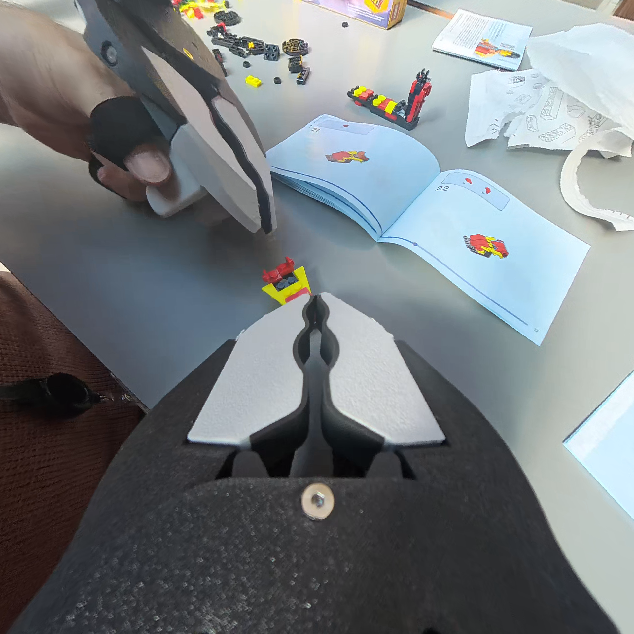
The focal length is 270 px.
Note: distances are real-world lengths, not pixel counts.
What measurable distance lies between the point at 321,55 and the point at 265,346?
398mm

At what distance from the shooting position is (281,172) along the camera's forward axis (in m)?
0.217

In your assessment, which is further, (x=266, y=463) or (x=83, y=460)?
(x=83, y=460)

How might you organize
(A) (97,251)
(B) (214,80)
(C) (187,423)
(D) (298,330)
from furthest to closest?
(A) (97,251) > (B) (214,80) > (D) (298,330) > (C) (187,423)

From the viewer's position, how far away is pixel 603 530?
0.442 ft

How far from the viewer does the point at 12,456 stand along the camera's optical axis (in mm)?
135

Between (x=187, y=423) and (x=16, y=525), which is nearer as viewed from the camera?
(x=187, y=423)

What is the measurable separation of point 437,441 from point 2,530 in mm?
206

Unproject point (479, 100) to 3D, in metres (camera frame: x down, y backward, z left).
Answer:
(-0.230, -0.283, -0.173)

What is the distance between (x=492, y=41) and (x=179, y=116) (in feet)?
1.442

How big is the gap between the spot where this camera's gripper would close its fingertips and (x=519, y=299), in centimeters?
14.9

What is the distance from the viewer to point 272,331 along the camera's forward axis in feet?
0.324

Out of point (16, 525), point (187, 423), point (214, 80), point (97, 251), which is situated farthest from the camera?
point (97, 251)

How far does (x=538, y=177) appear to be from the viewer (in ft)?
0.792

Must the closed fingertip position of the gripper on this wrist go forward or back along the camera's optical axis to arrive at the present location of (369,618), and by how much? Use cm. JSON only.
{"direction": "back", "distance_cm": 10.6}

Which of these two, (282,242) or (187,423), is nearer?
(187,423)

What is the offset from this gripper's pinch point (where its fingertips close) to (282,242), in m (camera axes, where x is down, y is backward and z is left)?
(-0.048, -0.062, 0.026)

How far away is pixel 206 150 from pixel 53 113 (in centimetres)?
10.9

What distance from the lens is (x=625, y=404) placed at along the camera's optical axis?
16.0cm

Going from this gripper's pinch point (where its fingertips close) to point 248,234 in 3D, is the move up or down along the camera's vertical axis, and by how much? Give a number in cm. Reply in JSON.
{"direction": "up", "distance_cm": 5.4}

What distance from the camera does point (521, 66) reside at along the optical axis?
1.061 ft

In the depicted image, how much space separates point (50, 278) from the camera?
18.6cm

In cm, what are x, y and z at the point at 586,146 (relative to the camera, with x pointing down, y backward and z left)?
(-14.5, -22.7, -23.0)

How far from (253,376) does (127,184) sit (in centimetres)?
18.1

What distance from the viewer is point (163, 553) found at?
0.140 feet

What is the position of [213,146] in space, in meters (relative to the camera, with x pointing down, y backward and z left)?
(-0.084, -0.131, 0.051)

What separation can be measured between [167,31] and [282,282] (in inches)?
5.76
